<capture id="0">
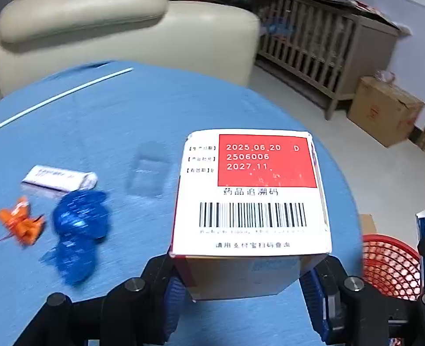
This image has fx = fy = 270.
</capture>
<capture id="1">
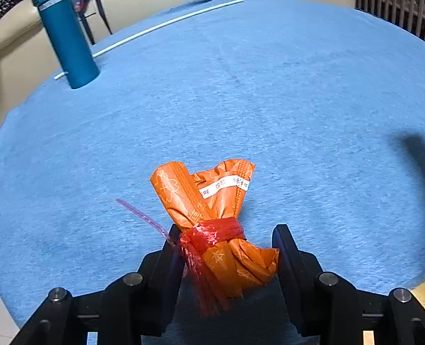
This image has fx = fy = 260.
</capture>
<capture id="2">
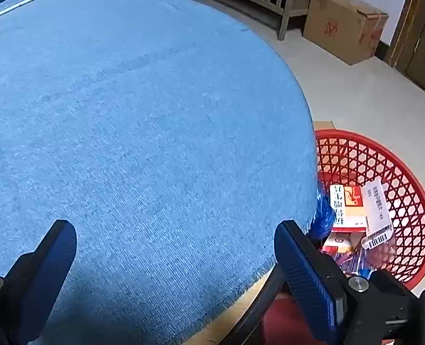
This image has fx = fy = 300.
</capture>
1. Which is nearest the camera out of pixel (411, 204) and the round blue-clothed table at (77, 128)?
the round blue-clothed table at (77, 128)
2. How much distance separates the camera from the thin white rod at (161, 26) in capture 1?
approx. 557 mm
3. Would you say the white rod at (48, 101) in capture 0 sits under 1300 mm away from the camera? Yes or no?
yes
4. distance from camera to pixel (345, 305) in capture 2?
approx. 72 mm
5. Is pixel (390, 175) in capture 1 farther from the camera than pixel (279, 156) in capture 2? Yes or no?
no
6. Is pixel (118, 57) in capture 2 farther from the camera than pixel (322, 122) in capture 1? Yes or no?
yes
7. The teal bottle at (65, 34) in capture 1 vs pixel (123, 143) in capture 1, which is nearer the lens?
pixel (123, 143) in capture 1
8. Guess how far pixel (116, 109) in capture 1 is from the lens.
approx. 309 mm
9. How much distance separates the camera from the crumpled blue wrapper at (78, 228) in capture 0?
approx. 256 mm
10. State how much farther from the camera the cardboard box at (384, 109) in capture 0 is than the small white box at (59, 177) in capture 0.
approx. 1290 mm
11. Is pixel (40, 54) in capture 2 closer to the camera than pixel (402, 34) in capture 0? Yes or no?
yes
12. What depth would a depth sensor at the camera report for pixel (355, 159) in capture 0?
approx. 1560 mm
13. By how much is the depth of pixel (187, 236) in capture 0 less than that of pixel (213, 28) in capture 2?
383 mm
